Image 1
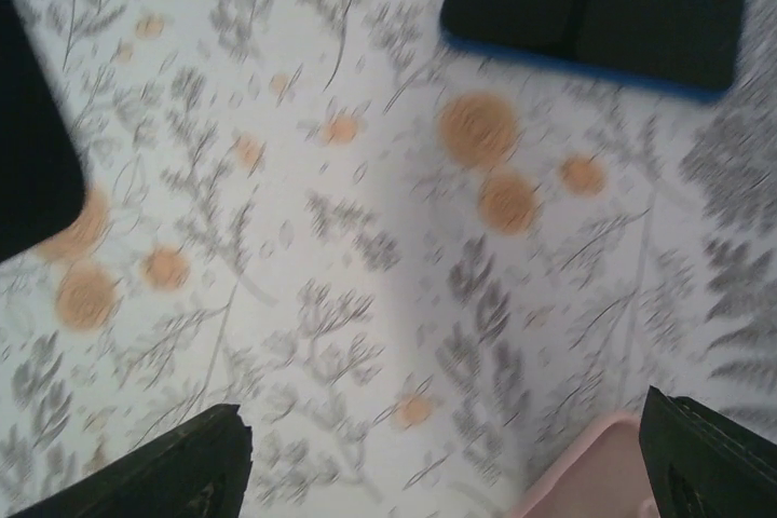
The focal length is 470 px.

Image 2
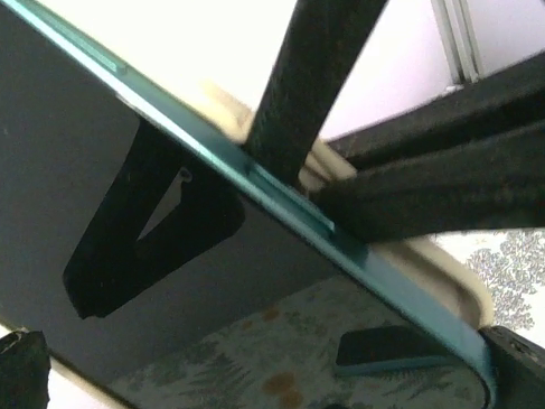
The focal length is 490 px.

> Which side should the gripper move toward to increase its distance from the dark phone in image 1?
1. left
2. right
1
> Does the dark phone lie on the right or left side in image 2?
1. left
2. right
2
